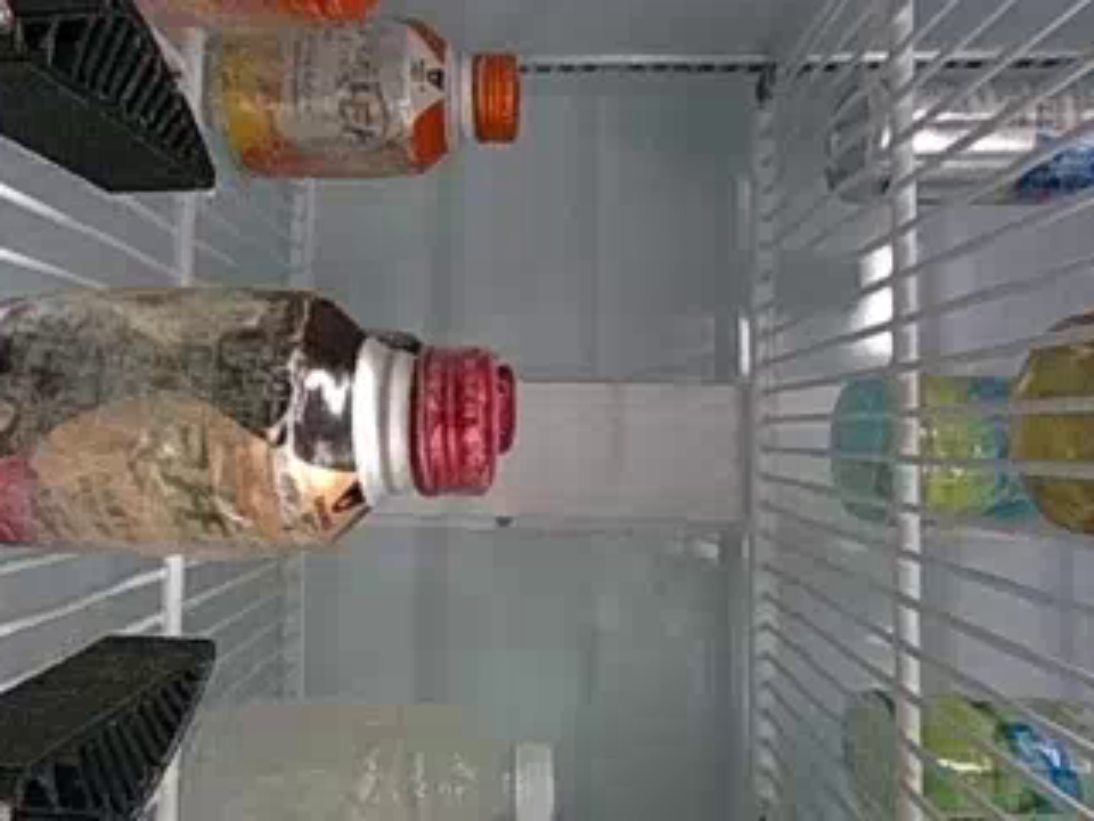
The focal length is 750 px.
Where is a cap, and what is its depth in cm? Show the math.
Location: (463, 384)
Edges: (463, 350), (463, 494)
Apparent span = 494 − 350 = 144 px
Real span ≈ 3.7 cm
Distance = focal length × real span / apparent span = 750 × 3.7 / 144 = 19.3 cm
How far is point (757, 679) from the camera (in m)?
0.433
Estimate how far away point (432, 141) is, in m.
0.318
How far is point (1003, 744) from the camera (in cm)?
27.8
